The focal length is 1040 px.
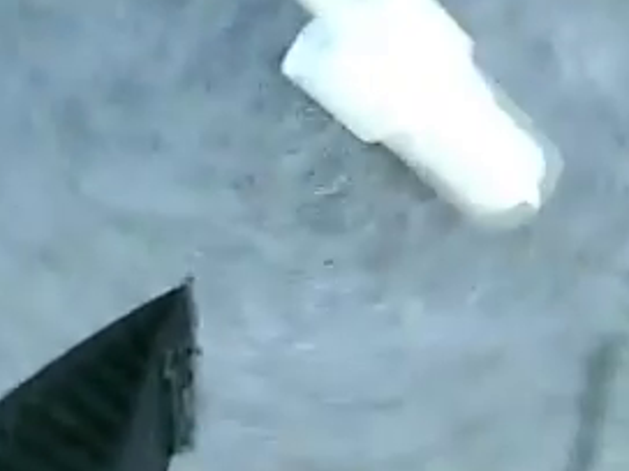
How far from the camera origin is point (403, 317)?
0.185 meters

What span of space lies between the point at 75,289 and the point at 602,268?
0.298 feet

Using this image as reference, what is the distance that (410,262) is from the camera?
181mm

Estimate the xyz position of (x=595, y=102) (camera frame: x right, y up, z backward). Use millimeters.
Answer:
(44, 21, -168)

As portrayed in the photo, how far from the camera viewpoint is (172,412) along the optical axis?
0.123m

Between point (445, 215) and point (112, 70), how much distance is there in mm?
60

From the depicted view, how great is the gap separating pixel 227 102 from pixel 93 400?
0.072 m

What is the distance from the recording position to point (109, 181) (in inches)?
6.90

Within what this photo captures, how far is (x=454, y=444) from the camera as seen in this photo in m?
0.196

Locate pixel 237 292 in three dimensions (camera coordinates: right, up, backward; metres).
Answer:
(-0.014, -0.010, -0.184)

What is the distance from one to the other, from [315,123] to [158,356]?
2.48 inches

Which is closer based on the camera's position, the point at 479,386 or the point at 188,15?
the point at 188,15

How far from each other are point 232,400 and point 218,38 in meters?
0.068

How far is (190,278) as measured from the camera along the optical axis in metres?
0.183

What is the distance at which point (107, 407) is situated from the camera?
10.8 centimetres

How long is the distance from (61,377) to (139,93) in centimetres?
6.9

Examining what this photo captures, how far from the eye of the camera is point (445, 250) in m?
0.179

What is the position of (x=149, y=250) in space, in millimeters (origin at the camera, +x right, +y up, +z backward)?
(-29, -3, -181)

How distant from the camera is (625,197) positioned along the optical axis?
0.175 metres

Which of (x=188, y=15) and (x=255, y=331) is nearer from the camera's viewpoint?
(x=188, y=15)
